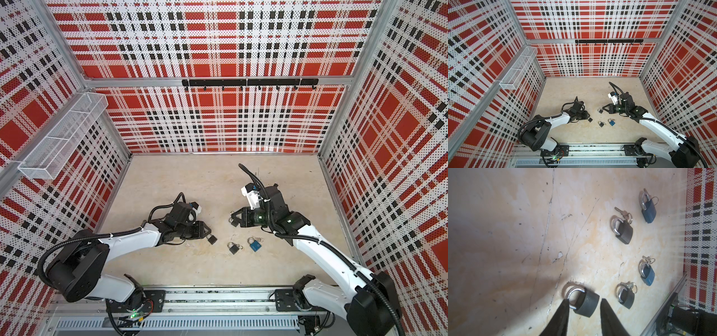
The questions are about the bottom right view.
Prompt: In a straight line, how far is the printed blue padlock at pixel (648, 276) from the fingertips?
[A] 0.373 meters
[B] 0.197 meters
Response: B

